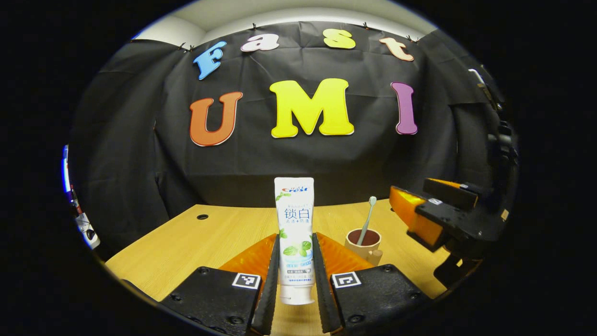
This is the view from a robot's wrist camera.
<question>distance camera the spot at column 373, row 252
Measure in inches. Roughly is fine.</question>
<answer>Maybe 8 inches.</answer>
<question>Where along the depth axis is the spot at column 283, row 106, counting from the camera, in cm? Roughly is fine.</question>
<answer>About 58 centimetres from the camera.</answer>
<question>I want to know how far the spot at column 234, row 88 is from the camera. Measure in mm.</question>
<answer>Its depth is about 560 millimetres.</answer>
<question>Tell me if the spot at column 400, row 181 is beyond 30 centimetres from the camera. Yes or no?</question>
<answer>yes</answer>
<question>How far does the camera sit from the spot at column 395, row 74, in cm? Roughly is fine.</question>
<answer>Approximately 51 centimetres.</answer>
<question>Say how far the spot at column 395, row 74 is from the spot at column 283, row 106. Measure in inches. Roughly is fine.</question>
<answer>Close to 24 inches.</answer>
